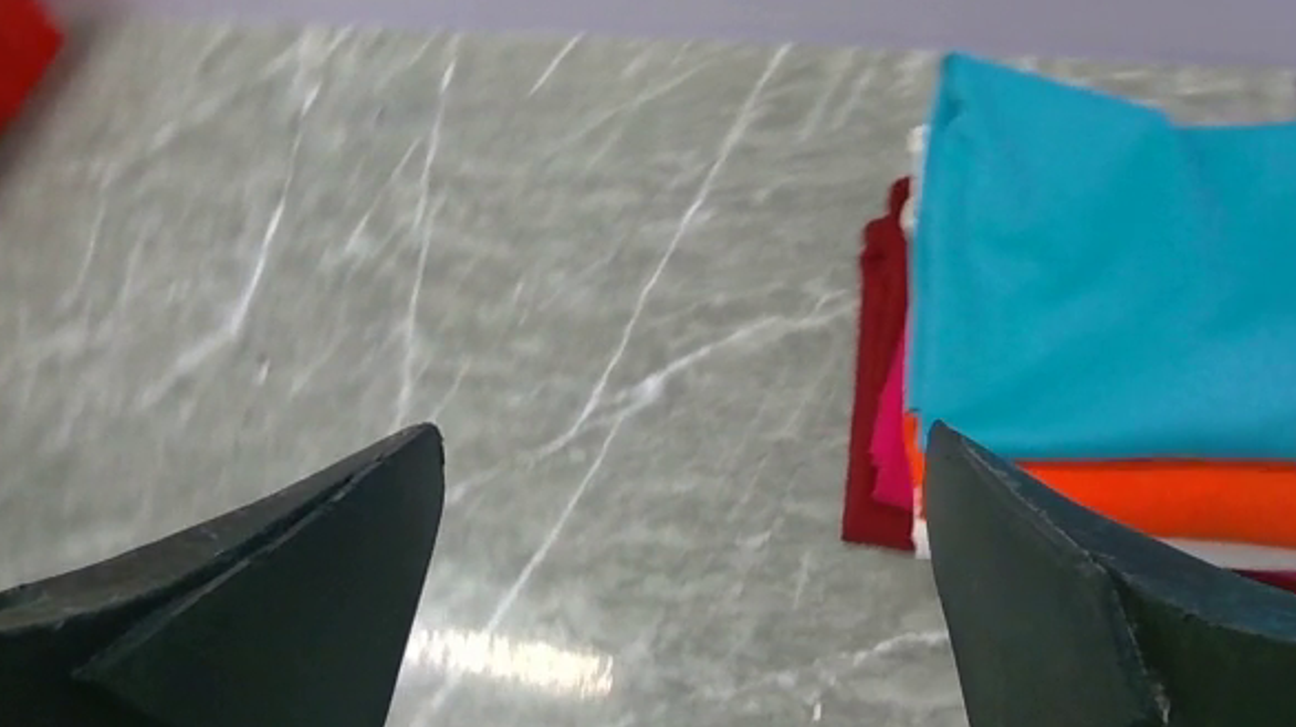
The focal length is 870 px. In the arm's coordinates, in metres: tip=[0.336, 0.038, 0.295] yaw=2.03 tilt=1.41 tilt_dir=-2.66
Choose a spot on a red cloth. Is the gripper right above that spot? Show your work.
Red cloth: pixel (872, 522)
Going straight down, the gripper lands at: (767, 699)
Error right in the image ≈ 0.053 m
Error up in the image ≈ 0.078 m
Image right, in the arm's axes = (cos(yaw), sin(yaw)) = (cos(2.03), sin(2.03)) = (-0.443, 0.896)
Image up, in the arm's axes = (-sin(yaw), cos(yaw)) = (-0.896, -0.443)
Move = error right * image right + error up * image up = 0.053 * (-0.443, 0.896) + 0.078 * (-0.896, -0.443) = (-0.093, 0.013) m
New position = tip + move = (0.336, 0.038) + (-0.093, 0.013) = (0.243, 0.051) m
Distance to move = sqrt((-0.093)^2 + 0.013^2) = 0.094 m
Lined up (within 0.02 m)? 0.094 >= 0.02, so no
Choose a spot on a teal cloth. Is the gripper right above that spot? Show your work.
Teal cloth: pixel (1142, 286)
Going straight down, the gripper lands at: (767, 699)
Error right in the image ≈ 0.164 m
Error up in the image ≈ 0.141 m
Image right, in the arm's axes = (cos(yaw), sin(yaw)) = (cos(2.03), sin(2.03)) = (-0.443, 0.896)
Image up, in the arm's axes = (-sin(yaw), cos(yaw)) = (-0.896, -0.443)
Move = error right * image right + error up * image up = 0.164 * (-0.443, 0.896) + 0.141 * (-0.896, -0.443) = (-0.199, 0.084) m
New position = tip + move = (0.336, 0.038) + (-0.199, 0.084) = (0.137, 0.122) m
Distance to move = sqrt((-0.199)^2 + 0.084^2) = 0.216 m
Lined up (within 0.02 m)? 0.216 >= 0.02, so no
